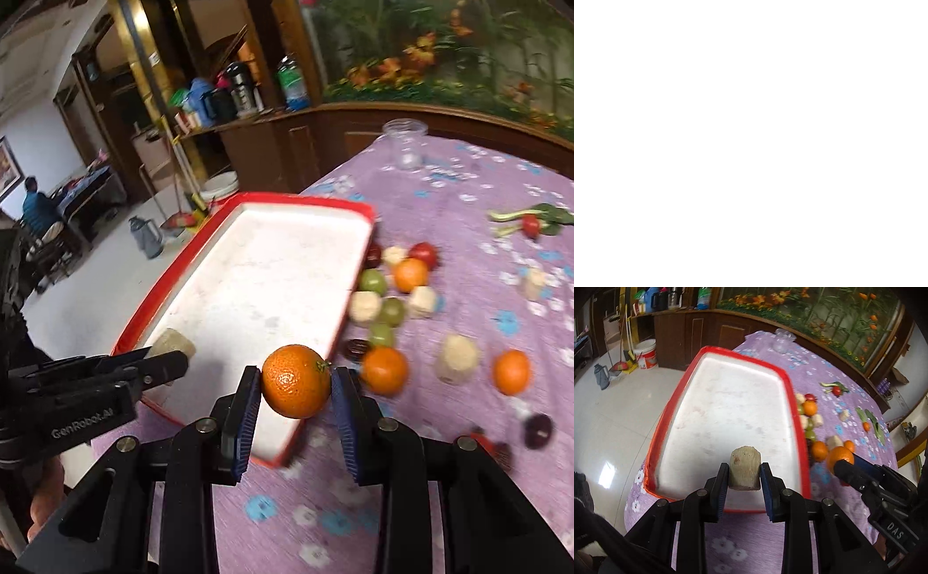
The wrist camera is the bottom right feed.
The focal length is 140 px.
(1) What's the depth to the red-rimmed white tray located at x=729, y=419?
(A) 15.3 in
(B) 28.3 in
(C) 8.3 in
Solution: (C) 8.3 in
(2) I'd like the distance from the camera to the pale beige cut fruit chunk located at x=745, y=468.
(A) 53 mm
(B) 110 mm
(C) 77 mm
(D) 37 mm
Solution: (B) 110 mm
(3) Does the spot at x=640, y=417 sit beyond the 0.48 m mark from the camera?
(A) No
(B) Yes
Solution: (B) Yes
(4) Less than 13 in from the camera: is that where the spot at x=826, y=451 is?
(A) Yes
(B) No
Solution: (A) Yes
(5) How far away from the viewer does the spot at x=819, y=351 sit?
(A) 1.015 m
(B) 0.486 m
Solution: (A) 1.015 m
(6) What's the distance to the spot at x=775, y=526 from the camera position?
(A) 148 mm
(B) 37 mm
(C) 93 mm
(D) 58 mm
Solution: (A) 148 mm
